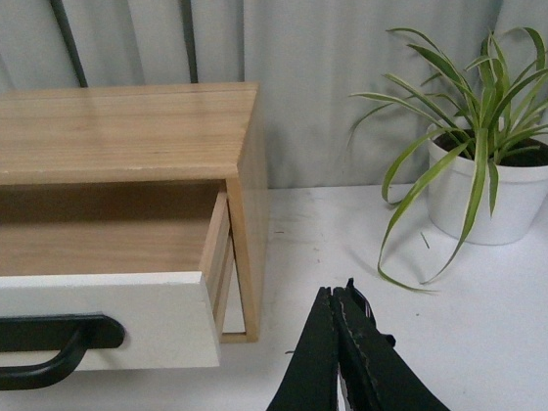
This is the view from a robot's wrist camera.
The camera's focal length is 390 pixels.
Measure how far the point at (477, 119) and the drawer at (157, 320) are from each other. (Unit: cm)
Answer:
43.9 cm
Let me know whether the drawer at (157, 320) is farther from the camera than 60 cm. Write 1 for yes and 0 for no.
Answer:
0
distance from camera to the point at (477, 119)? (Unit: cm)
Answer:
47.4 cm
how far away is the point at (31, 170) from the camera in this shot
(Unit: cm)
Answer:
31.2 cm
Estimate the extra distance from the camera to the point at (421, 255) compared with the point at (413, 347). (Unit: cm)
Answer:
12.3 cm
